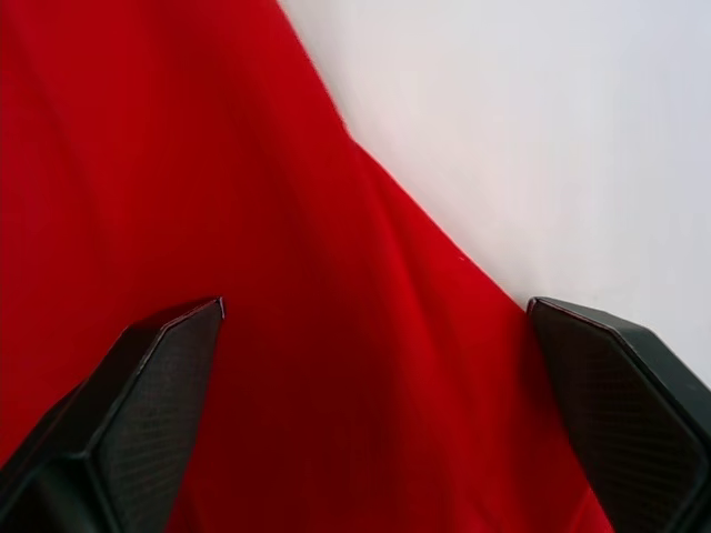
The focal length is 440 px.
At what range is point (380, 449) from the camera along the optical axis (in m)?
0.09

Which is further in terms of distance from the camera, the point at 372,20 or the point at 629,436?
the point at 372,20

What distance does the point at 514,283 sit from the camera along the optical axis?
99 millimetres

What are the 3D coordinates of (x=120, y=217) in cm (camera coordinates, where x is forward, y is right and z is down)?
(9.4, -5.1, -1.0)

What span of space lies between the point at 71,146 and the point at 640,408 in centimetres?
11.8

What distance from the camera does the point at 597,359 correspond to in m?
0.07

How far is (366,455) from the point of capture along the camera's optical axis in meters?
0.09

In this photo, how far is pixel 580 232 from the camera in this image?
0.10 m

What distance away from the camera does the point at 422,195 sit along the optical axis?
101 mm

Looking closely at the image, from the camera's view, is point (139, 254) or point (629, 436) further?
point (139, 254)

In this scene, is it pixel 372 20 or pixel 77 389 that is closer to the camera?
pixel 77 389

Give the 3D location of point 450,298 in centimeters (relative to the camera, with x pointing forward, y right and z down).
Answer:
(9.2, 2.0, 0.7)

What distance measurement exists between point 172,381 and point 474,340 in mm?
59

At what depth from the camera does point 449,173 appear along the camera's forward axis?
0.331 ft

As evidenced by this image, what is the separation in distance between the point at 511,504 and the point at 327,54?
111 mm

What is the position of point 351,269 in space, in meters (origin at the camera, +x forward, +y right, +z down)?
(0.090, -0.001, 0.001)

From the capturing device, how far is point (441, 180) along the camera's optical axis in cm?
10.0

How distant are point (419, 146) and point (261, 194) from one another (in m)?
0.04

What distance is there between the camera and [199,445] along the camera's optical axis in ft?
0.28

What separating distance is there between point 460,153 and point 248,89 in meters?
0.05

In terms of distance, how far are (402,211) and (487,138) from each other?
2.7 cm
